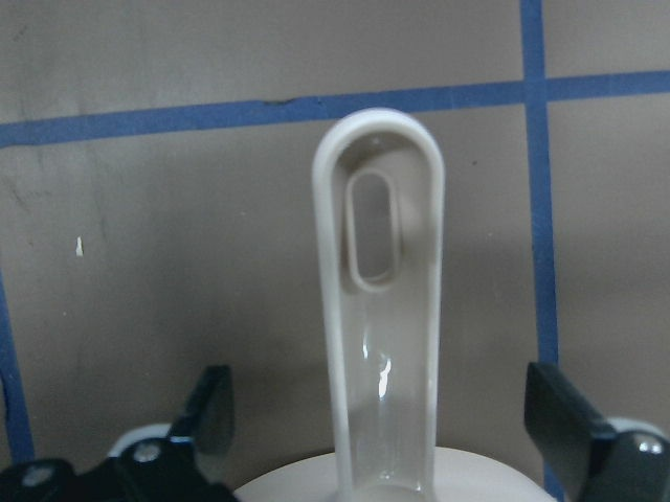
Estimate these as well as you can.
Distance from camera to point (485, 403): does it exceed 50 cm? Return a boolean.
False

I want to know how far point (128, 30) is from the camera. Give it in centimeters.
Approx. 19.6 cm.

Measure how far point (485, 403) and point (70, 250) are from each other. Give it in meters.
Approx. 0.194 m.

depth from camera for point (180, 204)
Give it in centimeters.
Approx. 20.5 cm.

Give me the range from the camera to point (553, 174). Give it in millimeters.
Approx. 216 mm.

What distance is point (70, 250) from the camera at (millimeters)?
Approx. 204 mm.

